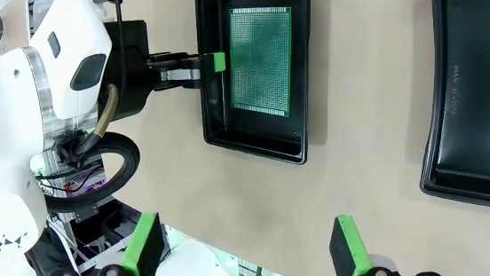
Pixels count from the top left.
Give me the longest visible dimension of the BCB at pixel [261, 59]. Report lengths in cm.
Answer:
~12.0 cm.
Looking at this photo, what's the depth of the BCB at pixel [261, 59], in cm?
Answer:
~34.9 cm.
